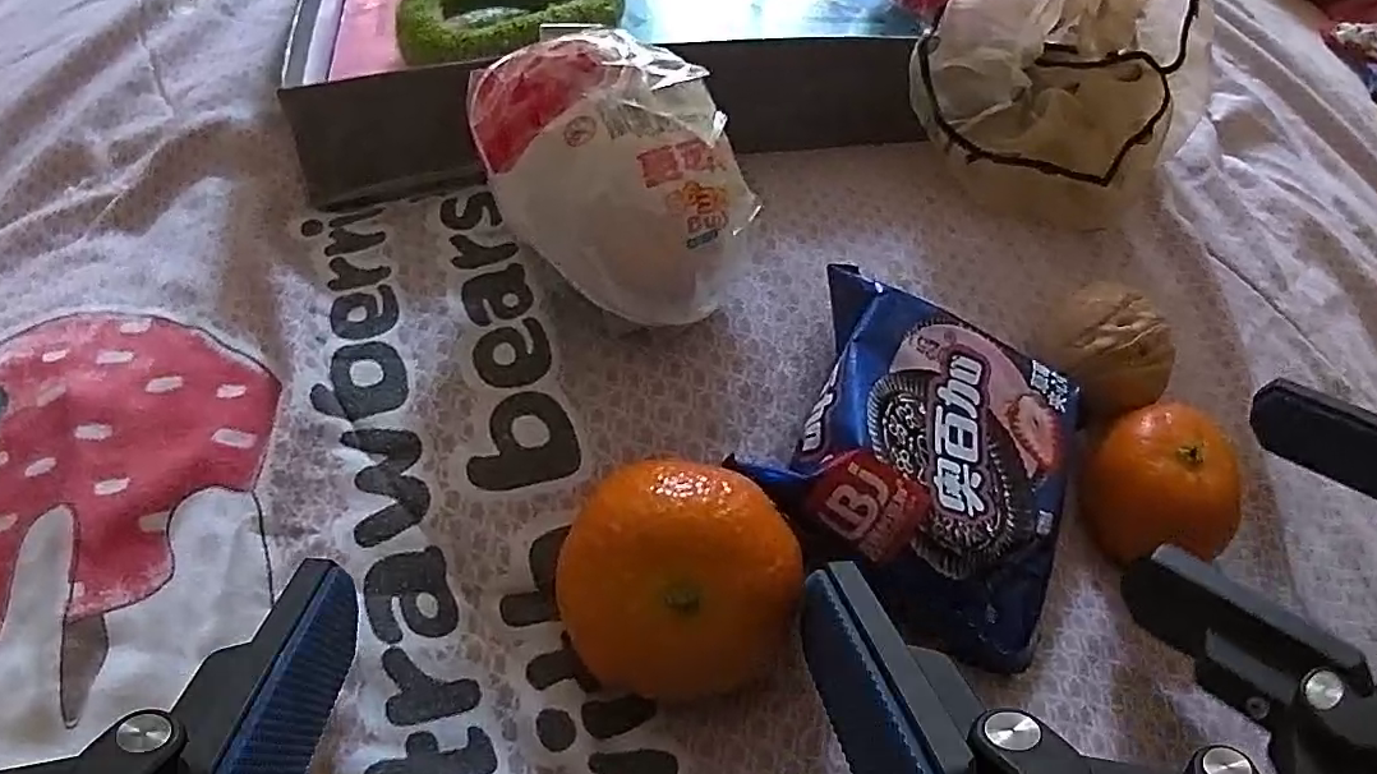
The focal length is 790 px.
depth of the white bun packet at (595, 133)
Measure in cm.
about 14.4 centimetres

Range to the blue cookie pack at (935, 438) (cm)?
about 13.2 centimetres

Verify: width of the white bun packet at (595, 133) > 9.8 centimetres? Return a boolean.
false

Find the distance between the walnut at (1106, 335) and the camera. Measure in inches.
about 5.8 inches

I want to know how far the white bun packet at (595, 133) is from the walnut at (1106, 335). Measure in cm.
about 11.8 centimetres

